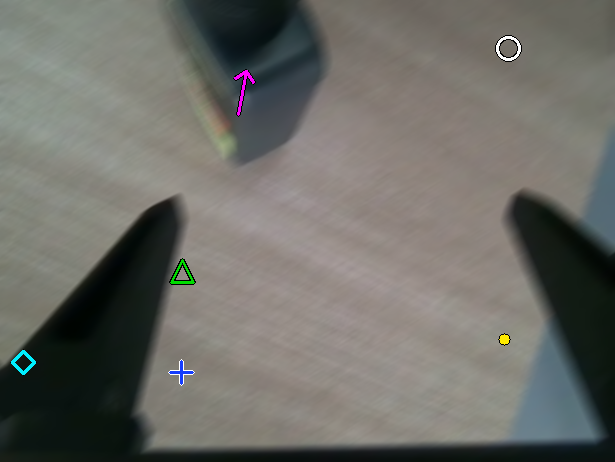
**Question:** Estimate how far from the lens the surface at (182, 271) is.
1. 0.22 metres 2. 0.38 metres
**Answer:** 1

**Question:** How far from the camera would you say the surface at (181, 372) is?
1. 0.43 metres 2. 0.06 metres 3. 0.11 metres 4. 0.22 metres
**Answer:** 4

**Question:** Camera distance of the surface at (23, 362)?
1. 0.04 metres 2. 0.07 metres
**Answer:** 2

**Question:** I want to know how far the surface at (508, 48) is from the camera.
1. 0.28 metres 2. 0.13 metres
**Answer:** 1

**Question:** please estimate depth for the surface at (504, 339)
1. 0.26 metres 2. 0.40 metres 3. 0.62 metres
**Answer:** 1

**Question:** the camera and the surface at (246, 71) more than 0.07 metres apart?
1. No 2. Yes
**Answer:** 2

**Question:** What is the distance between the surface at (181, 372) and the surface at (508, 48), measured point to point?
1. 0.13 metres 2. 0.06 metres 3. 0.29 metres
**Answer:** 3

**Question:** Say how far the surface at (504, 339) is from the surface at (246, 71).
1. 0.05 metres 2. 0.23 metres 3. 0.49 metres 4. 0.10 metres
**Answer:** 2

